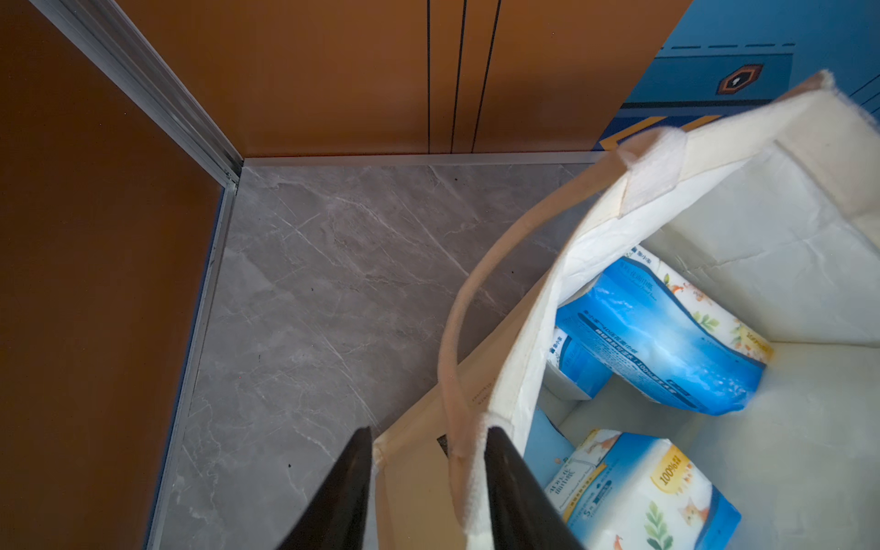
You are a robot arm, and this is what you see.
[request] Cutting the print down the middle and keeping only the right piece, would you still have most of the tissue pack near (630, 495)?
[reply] yes
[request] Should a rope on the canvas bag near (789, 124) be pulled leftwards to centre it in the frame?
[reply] yes
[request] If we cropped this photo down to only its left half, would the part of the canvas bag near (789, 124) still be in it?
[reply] no
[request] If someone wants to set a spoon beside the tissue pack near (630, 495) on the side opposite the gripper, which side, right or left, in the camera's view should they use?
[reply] right
